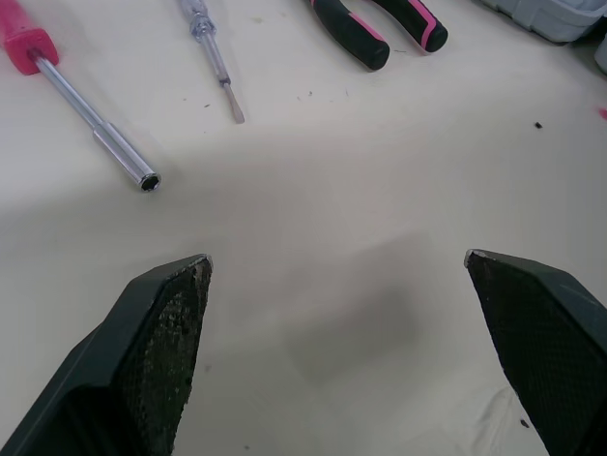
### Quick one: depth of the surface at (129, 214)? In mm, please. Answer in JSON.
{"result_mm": 130}

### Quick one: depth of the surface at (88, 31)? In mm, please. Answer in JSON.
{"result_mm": 177}

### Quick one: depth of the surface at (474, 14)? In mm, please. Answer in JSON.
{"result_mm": 229}

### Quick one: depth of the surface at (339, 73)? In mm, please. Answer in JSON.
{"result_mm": 183}

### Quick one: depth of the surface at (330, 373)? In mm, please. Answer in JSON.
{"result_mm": 110}

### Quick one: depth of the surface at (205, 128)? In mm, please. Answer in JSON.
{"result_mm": 154}

